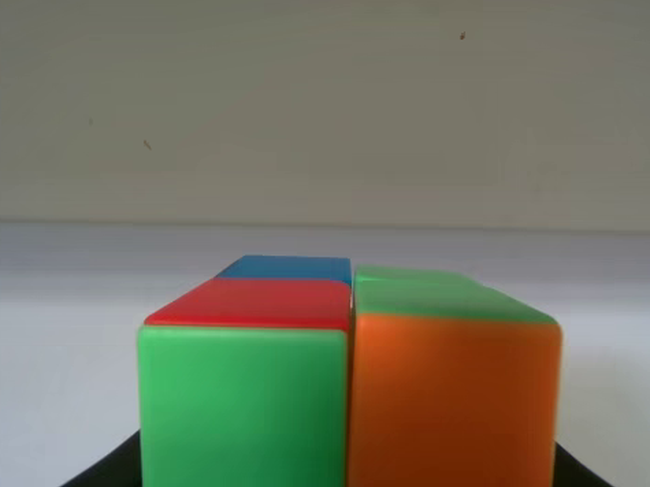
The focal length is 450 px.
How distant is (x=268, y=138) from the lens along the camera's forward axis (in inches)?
8.91

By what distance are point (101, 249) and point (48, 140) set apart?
2.34 inches

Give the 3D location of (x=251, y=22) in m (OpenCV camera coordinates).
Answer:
(-0.033, -0.099, 0.203)

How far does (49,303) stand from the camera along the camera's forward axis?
8.19 inches

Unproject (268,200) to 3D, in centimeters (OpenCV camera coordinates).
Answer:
(-3.0, -2.3, 24.3)

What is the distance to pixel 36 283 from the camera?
220 millimetres

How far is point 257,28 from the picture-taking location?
20.4cm

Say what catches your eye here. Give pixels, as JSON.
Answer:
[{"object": "cube", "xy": [283, 400]}]

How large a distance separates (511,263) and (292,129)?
13.6 centimetres

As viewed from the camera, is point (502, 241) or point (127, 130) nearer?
point (127, 130)

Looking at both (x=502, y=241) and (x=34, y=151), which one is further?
(x=502, y=241)

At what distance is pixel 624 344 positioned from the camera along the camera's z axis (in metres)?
0.190

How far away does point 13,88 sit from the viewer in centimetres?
21.4

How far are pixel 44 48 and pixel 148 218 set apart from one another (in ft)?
0.295

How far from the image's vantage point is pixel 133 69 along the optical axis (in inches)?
8.32

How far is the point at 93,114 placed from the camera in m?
0.219
